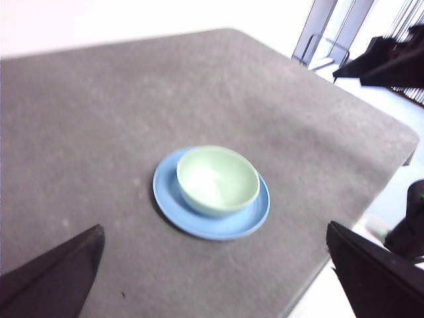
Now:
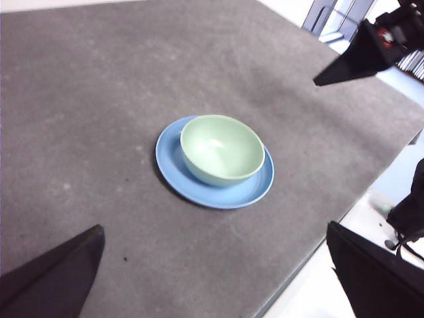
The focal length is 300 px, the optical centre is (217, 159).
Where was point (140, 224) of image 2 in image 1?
[138, 259]
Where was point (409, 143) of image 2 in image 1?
[403, 164]
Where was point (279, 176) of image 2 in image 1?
[276, 204]
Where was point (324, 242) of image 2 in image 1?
[324, 268]
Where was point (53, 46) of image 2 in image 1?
[54, 86]
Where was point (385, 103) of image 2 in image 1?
[376, 127]
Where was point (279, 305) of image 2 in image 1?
out of view
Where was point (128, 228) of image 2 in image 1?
[126, 263]
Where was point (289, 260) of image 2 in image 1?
[288, 289]
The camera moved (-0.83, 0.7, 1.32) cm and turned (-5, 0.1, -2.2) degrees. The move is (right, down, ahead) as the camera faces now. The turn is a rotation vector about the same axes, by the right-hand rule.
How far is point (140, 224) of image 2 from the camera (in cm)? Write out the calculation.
Match in image 1: (138, 259)
Lens distortion: small
Corrected for the turn = (138, 259) rotated by (5, -0.1, 2.2) degrees = (136, 228)
Shift in x = 136 − 140 = -4 px, too small to triangulate
Estimated depth ≈ 40.6 cm
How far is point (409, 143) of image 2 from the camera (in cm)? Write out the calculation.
Match in image 1: (403, 164)
Lens distortion: small
Corrected for the turn = (403, 164) rotated by (5, -0.1, 2.2) degrees = (403, 145)
Shift in x = 403 − 409 = -6 px, too small to triangulate
Estimated depth ≈ 72.7 cm
